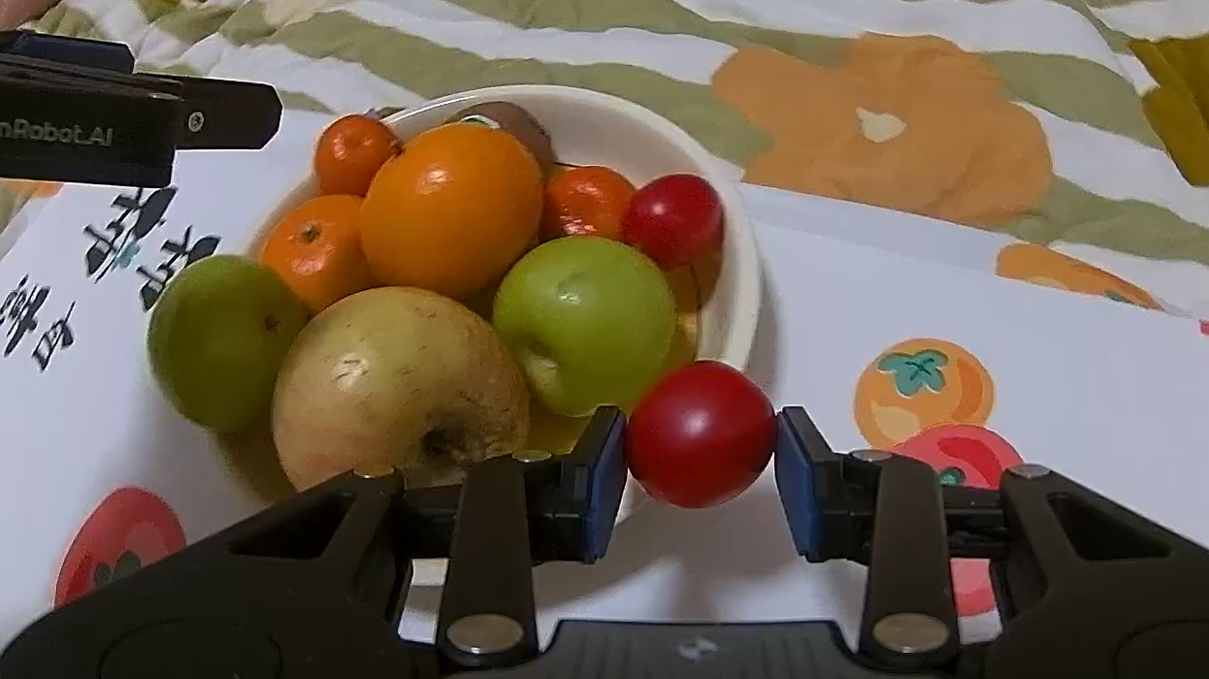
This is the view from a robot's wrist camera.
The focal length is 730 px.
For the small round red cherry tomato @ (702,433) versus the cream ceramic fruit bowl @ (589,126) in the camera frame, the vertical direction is down.
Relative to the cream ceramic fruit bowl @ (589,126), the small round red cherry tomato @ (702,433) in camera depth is closer.
